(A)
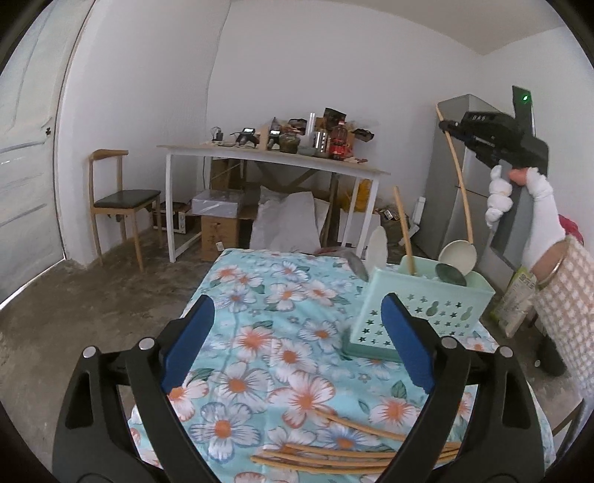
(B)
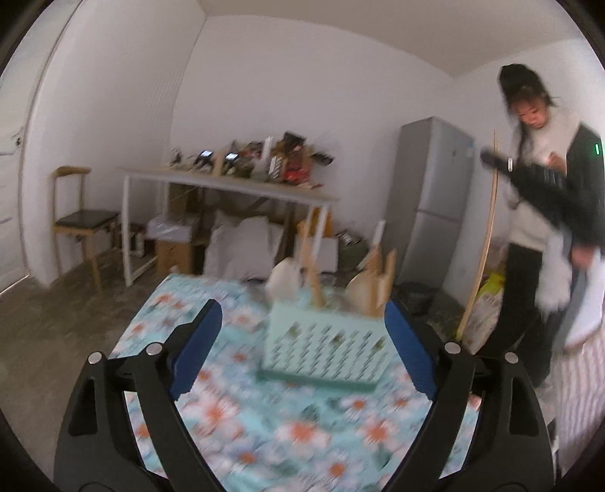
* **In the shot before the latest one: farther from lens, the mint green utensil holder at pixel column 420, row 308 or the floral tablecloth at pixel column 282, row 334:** The floral tablecloth.
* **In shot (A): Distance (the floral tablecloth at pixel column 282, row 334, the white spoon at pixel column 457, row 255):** 25.8 centimeters.
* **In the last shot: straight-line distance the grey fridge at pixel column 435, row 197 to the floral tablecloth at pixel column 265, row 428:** 211.8 centimeters.
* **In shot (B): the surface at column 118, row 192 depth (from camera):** 146.8 centimeters.
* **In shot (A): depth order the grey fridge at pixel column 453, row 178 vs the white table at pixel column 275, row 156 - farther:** The grey fridge.
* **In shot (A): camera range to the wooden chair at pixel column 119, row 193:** 112.2 centimeters.
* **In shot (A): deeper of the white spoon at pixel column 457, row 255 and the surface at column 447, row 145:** The surface at column 447, row 145.
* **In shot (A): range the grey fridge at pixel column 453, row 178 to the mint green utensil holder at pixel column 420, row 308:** 197.5 centimeters.
